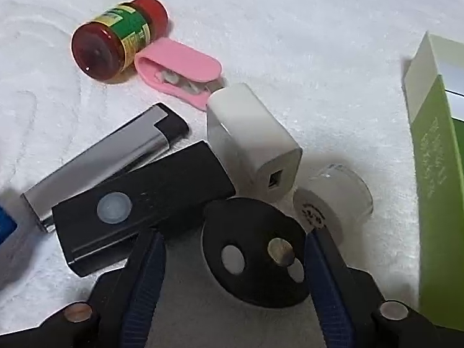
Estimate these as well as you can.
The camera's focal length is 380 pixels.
The distance separating the black round disc seen at x=241, y=223 and the pink clip seen at x=169, y=66 is roughly 3.4 in.
The real width of the pink clip seen at x=169, y=66 is roughly 1.0 in.
Between the black round disc seen at x=241, y=223 and the pink clip seen at x=169, y=66, the nearer to the camera turns out to be the black round disc.
